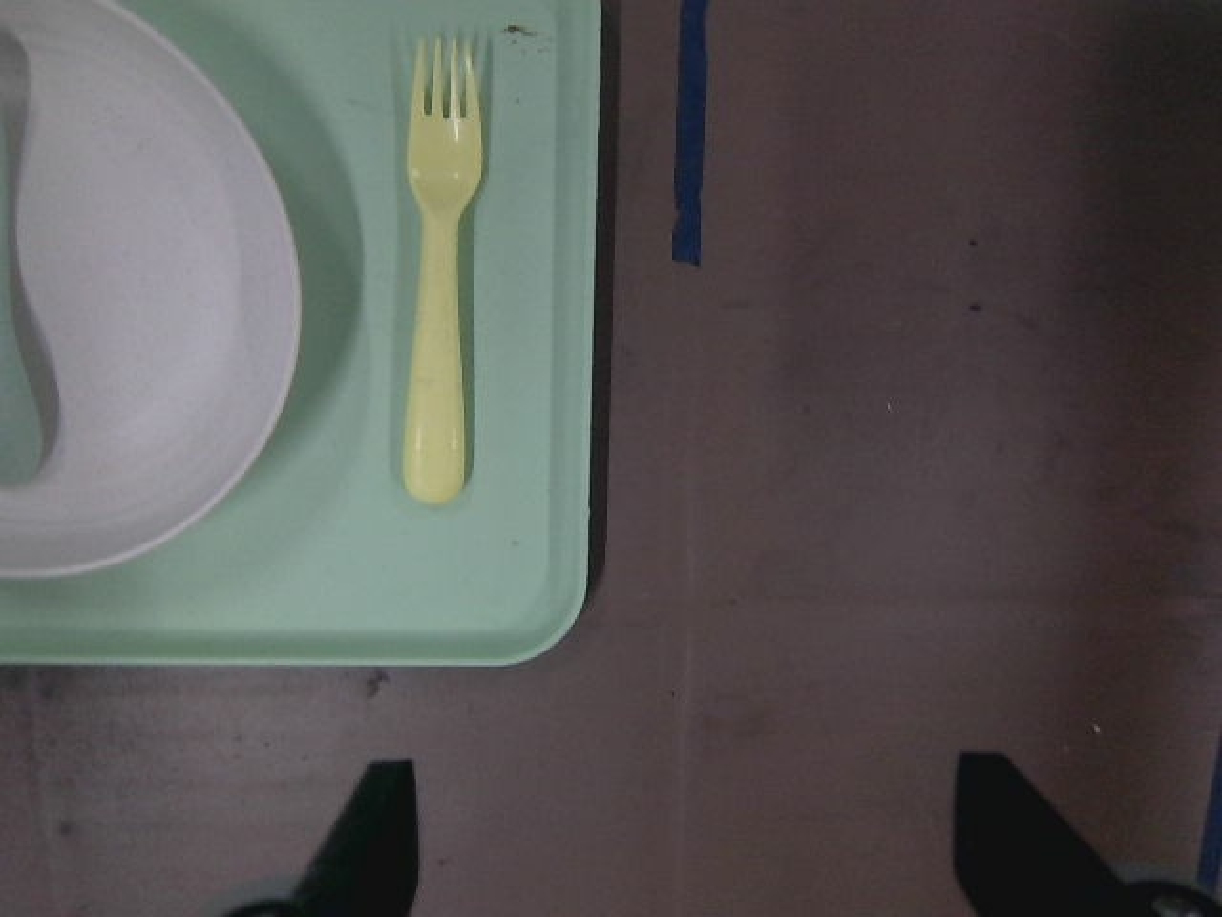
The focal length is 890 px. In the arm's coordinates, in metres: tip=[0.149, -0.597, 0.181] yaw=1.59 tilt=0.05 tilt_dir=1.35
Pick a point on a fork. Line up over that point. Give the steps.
Fork: pixel (443, 125)
Where the gripper would land: (623, 551)
Error right in the picture ≈ -0.058 m
Error up in the picture ≈ 0.155 m
Picture right, in the arm's axes = (cos(yaw), sin(yaw)) = (cos(1.59), sin(1.59)) = (-0.019, 1.000)
Picture up, in the arm's axes = (-sin(yaw), cos(yaw)) = (-1.000, -0.019)
Move = error right × picture right + error up × picture up = -0.058 × (-0.019, 1.000) + 0.155 × (-1.000, -0.019) = (-0.154, -0.061) m
Target = tip + move = (0.149, -0.597) + (-0.154, -0.061) = (-0.005, -0.658) m
Length of the move = √((-0.154)² + (-0.061)²) = 0.166 m
Already lined up (within 0.02 m)? 0.166 ≥ 0.02, so no
